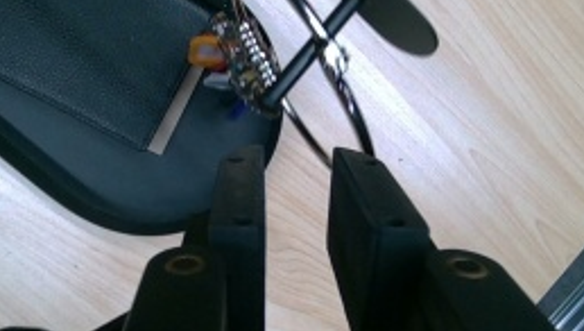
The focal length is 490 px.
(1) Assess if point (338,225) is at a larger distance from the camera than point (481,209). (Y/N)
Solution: N
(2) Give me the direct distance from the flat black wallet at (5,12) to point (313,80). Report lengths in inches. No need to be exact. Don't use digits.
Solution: Seven inches
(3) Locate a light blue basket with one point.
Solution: Not visible
